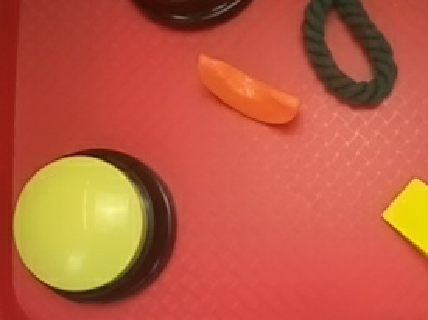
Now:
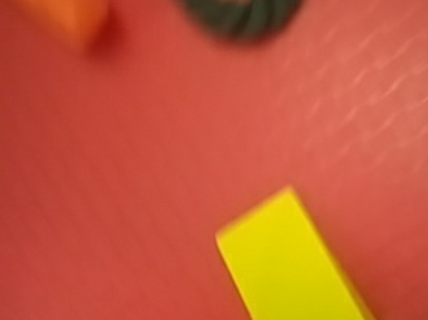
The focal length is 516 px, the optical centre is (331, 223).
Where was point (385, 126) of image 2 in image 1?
out of view
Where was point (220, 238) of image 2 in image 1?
[384, 213]
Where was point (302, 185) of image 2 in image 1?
[422, 173]
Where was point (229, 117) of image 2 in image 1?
[372, 145]
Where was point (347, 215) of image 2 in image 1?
out of view
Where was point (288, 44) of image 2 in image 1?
[394, 100]
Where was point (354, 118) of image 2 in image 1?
out of view
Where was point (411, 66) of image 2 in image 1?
out of view
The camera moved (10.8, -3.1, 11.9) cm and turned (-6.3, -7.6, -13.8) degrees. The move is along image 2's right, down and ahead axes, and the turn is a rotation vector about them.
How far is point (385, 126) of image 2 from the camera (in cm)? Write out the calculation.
Match in image 1: out of view, so can't triangulate
Depth by eye ≈ 16.2 cm
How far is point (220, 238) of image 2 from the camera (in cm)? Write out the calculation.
Match in image 1: (384, 213)
Lens distortion: small
Corrected for the turn = (384, 213) rotated by (6.3, 7.6, 13.8) degrees = (462, 177)
Parallax in x = 462 − 220 = 242 px
Pixels from centre = 462 − 331 = 131 px
Depth = (focal length × move right − pixels from centre × move ahead) ÷ parallax = (516 × 10.8 − 131 × 11.9) ÷ 242 = (5572.8 − 1558.9) ÷ 242 = 4013.9 ÷ 242 = 16.6 cm
